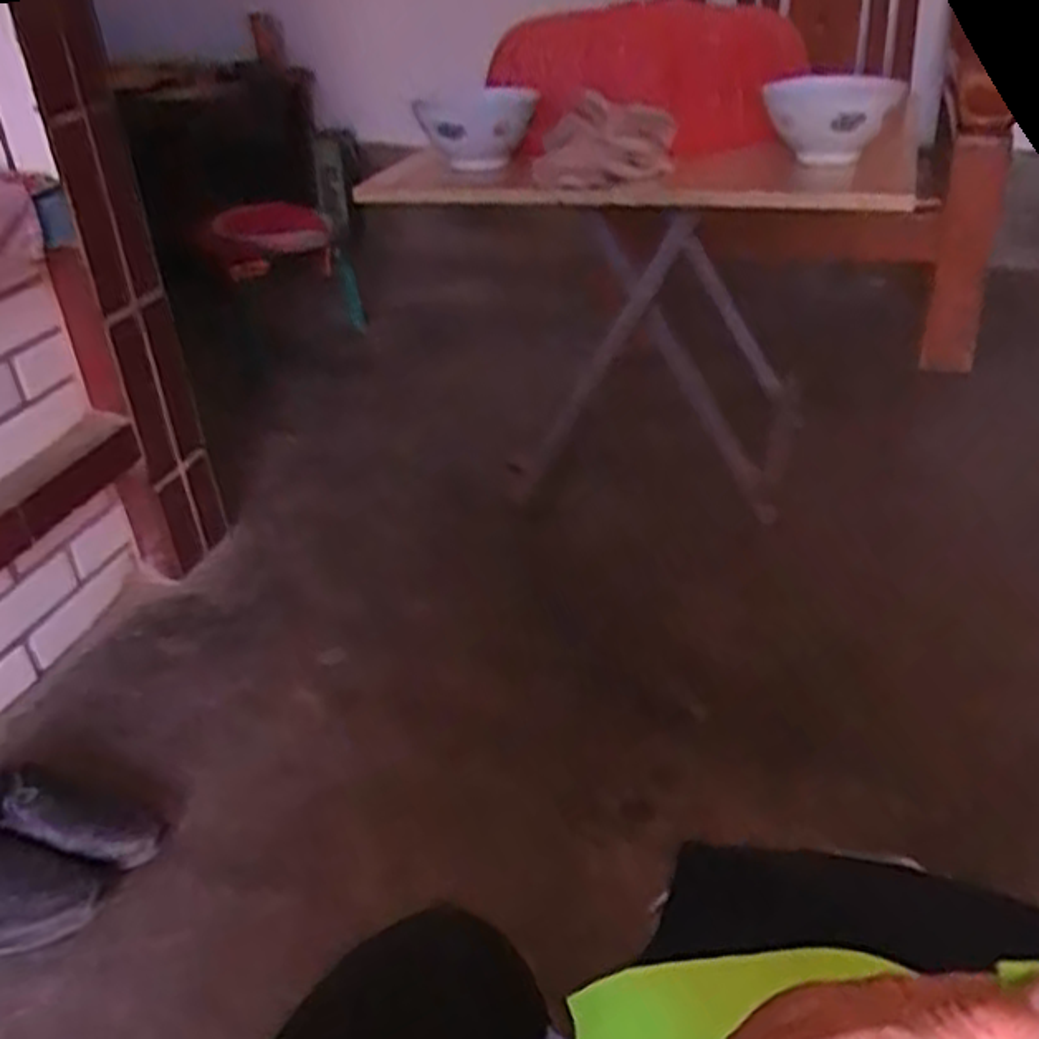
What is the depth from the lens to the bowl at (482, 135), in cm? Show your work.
Edge pixels: (413, 115), (539, 95)
Real span parallel to the image plane ≈ 17.7 cm
Apparent span = √((539 - 413)² + (115 - 95)²) = 128 px
Focal length ≈ 1050 px
Distance = focal length × real span / apparent span = 1050 × 17.7 / 128 = 145.2 cm
